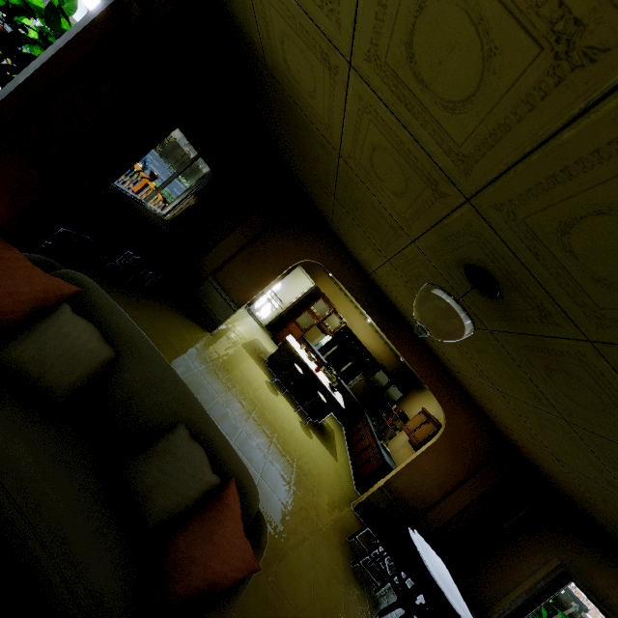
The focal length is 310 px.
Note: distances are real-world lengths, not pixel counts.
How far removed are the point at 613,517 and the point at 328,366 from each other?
23.0ft

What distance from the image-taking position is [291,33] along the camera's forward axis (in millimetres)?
2006

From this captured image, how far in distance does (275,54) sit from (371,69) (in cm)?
123

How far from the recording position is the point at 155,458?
5.08ft

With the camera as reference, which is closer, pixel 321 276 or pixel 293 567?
pixel 293 567

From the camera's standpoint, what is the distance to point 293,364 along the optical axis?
7.20 m

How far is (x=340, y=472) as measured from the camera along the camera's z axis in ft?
20.6

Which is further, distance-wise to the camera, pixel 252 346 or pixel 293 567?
pixel 252 346

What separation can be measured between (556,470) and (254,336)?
6.46m

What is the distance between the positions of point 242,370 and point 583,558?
18.7ft

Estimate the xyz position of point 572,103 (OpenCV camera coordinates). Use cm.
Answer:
(81, -63, 96)

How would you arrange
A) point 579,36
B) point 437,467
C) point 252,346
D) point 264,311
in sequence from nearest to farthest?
1. point 579,36
2. point 437,467
3. point 252,346
4. point 264,311

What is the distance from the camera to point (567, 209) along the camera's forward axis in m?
1.22

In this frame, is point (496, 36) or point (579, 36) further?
point (496, 36)

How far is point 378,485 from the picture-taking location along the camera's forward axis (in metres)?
5.52

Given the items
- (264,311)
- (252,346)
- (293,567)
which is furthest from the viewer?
(264,311)

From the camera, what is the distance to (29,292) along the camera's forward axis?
1.49 m

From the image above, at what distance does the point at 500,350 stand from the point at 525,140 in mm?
2071

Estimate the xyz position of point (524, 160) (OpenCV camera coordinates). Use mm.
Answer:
(859, -590, 1230)

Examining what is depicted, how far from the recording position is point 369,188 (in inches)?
106

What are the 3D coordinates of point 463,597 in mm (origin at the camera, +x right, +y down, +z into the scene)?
(2132, 3964, 4250)

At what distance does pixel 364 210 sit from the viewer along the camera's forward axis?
316 centimetres

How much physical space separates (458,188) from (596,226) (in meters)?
0.69
